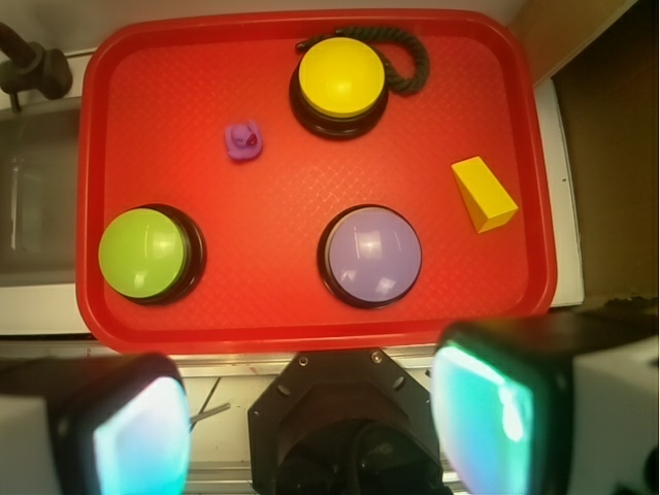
Operator: How far does the spot at pixel (228,59) lie from the point of view of this shot (inches)?
Robot: Around 12.3 in.
Operator: How far off is the purple button near (370,254) from whoever took this picture (inches)?
Robot: The purple button near (370,254) sits about 10.7 in away.
Operator: How far away does the purple duck near (243,141) sit from the point where this was shot (inches)?
Robot: Maybe 11.6 in.
